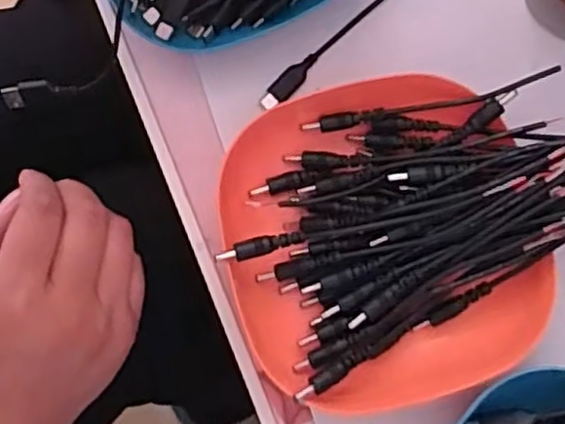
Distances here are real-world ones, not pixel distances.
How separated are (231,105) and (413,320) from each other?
13.3 cm

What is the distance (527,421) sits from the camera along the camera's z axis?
1.066ft

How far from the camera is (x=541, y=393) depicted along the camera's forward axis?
1.066 feet

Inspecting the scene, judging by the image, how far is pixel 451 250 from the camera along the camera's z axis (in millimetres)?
323

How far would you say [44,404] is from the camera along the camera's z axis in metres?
0.332

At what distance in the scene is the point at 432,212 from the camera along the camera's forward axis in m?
0.324

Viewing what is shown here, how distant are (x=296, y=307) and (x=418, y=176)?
0.270 ft

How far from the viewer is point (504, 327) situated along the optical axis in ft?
1.068

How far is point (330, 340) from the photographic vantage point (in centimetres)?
33.0

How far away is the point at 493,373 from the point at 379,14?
0.592ft

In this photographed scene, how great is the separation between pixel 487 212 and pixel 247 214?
108 mm

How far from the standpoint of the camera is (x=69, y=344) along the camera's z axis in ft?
1.066

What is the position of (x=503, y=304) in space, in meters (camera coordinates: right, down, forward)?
(0.098, 0.039, 0.329)

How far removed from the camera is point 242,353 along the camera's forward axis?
0.349 meters

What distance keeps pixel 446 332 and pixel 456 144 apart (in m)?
0.085

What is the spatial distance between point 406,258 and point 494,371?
0.058m

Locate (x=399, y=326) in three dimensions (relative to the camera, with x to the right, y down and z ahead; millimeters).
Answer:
(53, 50, 335)

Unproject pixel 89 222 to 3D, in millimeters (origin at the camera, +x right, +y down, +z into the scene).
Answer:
(-90, 4, 333)
